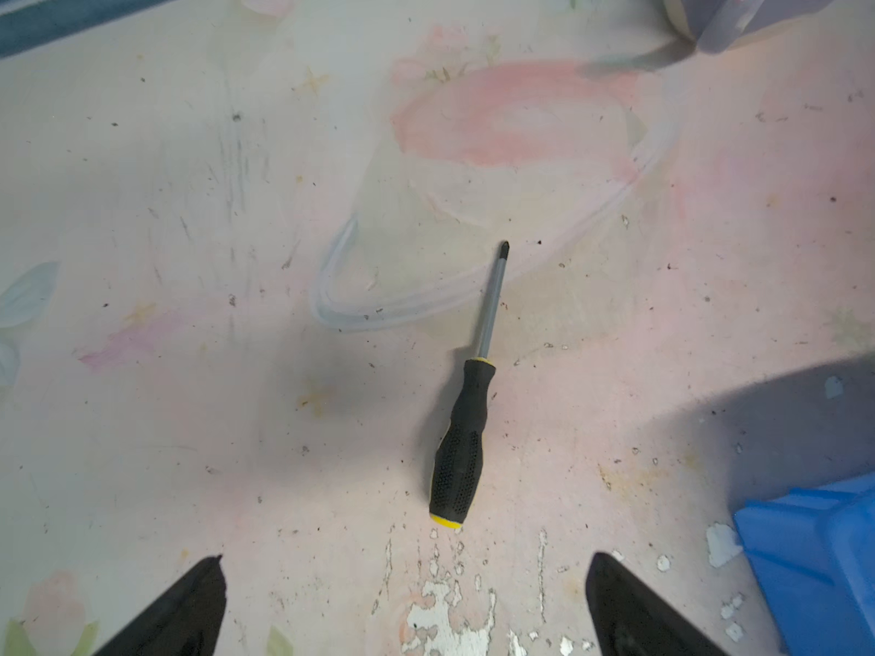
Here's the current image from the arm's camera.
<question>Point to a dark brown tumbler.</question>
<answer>There isn't a dark brown tumbler in this view.</answer>
